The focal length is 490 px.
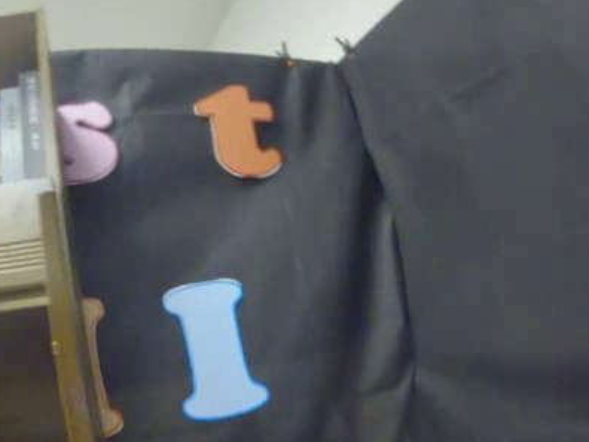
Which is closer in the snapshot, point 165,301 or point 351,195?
point 165,301

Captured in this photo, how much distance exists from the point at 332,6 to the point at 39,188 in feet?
5.17

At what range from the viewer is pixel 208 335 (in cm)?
89.9

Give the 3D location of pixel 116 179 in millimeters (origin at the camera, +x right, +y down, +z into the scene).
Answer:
(-382, -112, 996)

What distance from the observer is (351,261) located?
1098 millimetres

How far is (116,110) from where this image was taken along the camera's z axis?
3.549 feet

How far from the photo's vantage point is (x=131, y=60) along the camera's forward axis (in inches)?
46.32

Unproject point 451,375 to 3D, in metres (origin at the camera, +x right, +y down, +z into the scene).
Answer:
(0.358, 0.351, 0.953)

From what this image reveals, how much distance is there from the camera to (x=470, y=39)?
1.00 meters

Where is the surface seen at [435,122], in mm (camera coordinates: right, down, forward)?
(345, -270, 1099)

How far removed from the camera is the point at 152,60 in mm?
1200

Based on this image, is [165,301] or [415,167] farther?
[415,167]

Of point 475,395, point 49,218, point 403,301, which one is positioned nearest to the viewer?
point 49,218

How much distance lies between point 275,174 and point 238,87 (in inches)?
12.30

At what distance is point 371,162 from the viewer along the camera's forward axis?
126.1 cm

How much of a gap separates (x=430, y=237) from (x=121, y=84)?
0.85 meters

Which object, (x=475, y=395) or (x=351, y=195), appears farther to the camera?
(x=351, y=195)

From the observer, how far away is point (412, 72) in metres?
1.18

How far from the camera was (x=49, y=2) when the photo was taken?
2.27 meters

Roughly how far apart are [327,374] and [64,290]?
2.779 feet

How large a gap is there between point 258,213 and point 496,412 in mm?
710

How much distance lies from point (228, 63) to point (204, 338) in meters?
0.87

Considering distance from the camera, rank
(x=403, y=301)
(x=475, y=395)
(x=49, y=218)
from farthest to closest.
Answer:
1. (x=403, y=301)
2. (x=475, y=395)
3. (x=49, y=218)
